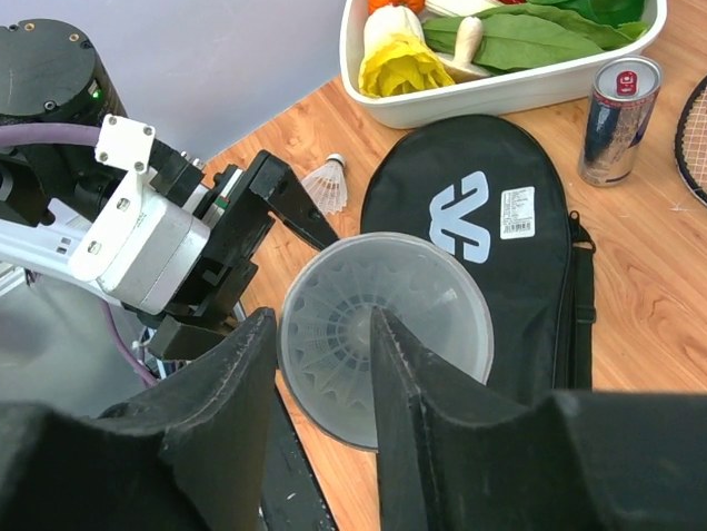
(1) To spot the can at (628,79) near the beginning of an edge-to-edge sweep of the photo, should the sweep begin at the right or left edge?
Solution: Right
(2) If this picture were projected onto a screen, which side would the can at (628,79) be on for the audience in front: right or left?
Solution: Right
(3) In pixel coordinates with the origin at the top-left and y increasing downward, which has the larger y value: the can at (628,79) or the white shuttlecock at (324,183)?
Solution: The white shuttlecock
